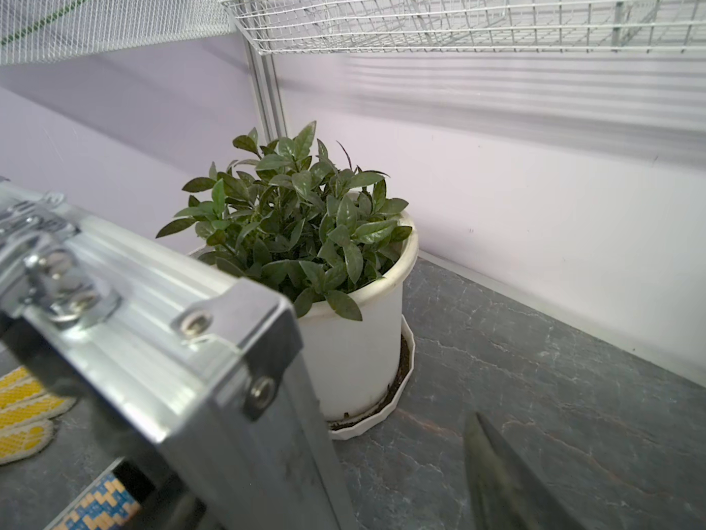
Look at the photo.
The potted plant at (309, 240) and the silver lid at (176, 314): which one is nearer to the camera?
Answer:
silver lid
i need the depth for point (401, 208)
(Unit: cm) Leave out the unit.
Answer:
24.4
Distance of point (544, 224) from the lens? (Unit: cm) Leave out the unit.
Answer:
37.1
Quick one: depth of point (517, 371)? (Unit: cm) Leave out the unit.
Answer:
32.1
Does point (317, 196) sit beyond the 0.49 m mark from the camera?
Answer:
nope
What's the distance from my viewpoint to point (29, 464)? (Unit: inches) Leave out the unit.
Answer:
12.3
